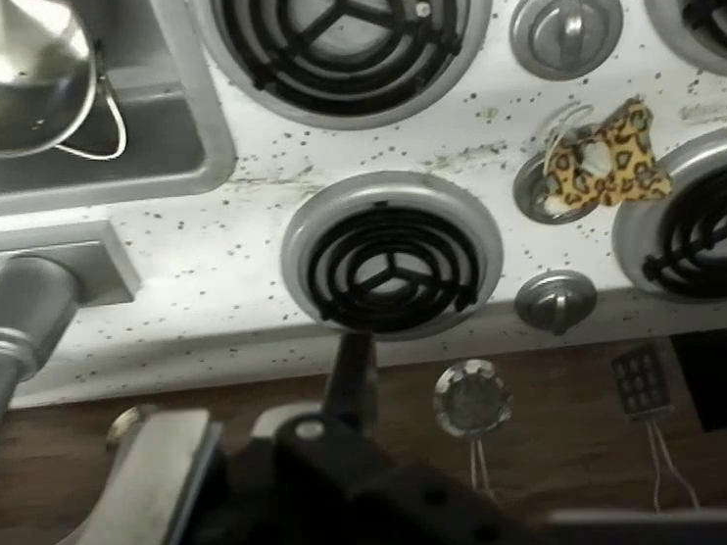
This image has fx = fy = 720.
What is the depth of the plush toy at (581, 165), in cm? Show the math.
Physical span: about 5.8 cm
Opposite edges: (544, 176), (651, 147)
Span in the image = sqrt((651 - 544)^2 + (176 - 147)^2) = 111 px
Distance = focal length * physical span / span in the image = 720 * 5.8 / 111 = 37.6 cm
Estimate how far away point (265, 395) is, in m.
0.506
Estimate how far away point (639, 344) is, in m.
0.510
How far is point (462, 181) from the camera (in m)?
0.408
